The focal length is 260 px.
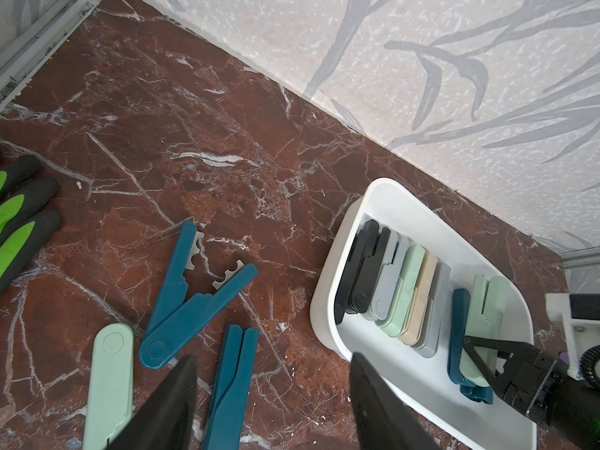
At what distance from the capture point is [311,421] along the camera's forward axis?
1.028ft

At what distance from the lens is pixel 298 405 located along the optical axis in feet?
1.021

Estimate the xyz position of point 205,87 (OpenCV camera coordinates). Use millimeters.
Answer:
(-143, -193, 375)

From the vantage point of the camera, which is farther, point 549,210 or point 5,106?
point 549,210

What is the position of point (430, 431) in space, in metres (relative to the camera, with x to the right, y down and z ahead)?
(0.180, 0.271, 0.392)

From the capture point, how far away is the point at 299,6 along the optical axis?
0.381 m

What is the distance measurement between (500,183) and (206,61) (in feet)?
2.092

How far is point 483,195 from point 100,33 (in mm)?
784

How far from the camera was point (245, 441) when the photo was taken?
274mm

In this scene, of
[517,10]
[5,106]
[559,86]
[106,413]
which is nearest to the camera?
[106,413]

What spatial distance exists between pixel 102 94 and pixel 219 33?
227 millimetres

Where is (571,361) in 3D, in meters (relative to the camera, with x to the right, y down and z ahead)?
(0.283, 0.134, 0.309)

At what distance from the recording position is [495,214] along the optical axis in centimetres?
69.7

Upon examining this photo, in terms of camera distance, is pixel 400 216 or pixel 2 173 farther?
pixel 400 216

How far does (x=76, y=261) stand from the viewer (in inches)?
9.44

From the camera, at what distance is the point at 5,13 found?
284 millimetres

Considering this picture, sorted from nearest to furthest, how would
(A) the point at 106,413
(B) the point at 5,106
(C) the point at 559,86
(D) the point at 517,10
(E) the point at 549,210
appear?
(A) the point at 106,413 → (B) the point at 5,106 → (D) the point at 517,10 → (C) the point at 559,86 → (E) the point at 549,210

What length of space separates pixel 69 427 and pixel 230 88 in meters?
0.420

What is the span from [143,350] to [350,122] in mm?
492

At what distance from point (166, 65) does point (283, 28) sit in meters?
0.190

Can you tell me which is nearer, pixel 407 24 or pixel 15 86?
pixel 15 86

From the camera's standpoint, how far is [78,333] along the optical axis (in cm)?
22.6

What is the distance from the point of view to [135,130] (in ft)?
1.002
